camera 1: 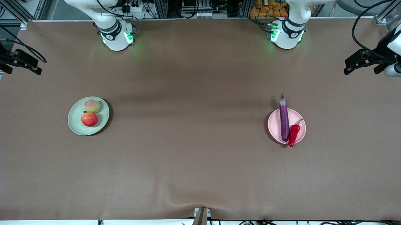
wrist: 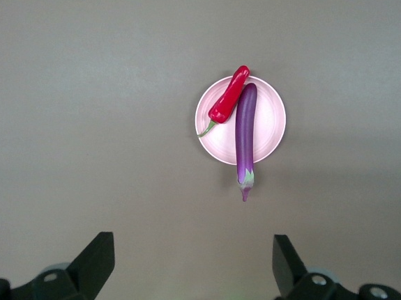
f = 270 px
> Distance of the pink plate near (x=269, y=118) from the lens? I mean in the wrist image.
60.3 centimeters
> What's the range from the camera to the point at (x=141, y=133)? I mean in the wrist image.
63.5 centimeters
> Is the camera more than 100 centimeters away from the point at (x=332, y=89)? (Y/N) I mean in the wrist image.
N
